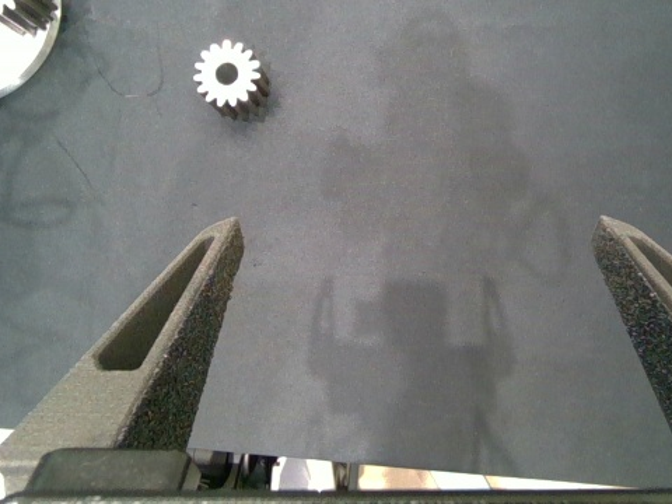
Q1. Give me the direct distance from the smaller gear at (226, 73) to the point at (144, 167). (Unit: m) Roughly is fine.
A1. 0.08m

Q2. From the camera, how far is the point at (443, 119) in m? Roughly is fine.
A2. 0.30m or so.

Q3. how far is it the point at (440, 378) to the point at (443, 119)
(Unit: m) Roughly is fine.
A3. 0.17m or so.

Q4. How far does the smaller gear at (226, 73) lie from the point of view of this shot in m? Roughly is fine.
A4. 0.30m, roughly.

